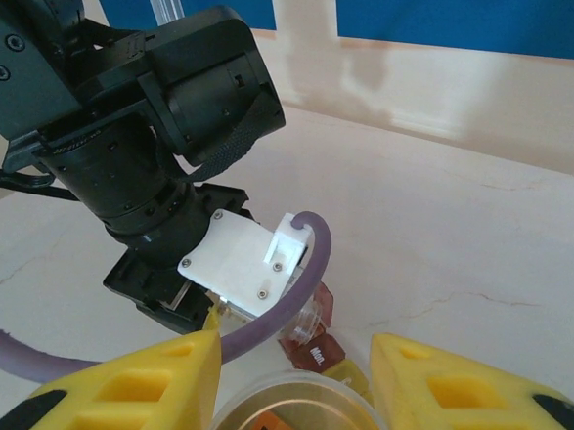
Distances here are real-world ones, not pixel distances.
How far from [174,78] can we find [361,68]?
1.515 feet

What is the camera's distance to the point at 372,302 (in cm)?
36.3

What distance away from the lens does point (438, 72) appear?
510 mm

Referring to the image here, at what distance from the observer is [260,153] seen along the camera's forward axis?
0.596 m

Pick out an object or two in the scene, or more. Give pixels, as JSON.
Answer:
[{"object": "clear round cap", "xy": [293, 418]}]

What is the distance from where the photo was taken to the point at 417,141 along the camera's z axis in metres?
0.558

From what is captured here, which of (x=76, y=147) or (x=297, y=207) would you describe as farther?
(x=297, y=207)

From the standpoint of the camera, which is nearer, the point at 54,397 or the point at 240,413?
the point at 54,397

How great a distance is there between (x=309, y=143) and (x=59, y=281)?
0.386 metres

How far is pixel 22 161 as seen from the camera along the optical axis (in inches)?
7.12

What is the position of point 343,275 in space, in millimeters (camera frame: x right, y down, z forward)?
(58, 61, 392)

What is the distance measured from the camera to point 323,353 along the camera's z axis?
30.6 centimetres

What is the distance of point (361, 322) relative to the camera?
1.143ft

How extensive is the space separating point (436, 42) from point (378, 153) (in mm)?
160

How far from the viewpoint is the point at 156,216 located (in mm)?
222

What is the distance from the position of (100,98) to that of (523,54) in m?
0.463

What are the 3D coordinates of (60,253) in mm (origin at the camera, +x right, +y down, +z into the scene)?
(-285, 48, 482)

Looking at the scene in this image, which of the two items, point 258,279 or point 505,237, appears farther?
point 505,237
